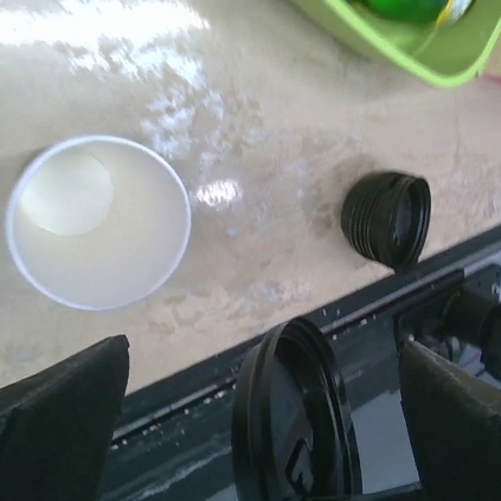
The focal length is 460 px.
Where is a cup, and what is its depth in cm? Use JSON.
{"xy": [98, 206], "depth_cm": 32.7}
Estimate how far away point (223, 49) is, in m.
0.345
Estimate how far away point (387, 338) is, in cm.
55.3
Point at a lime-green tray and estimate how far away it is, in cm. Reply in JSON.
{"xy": [447, 57], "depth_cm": 40.5}
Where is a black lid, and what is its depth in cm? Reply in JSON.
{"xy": [294, 440], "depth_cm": 18.5}
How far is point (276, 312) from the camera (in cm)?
45.2
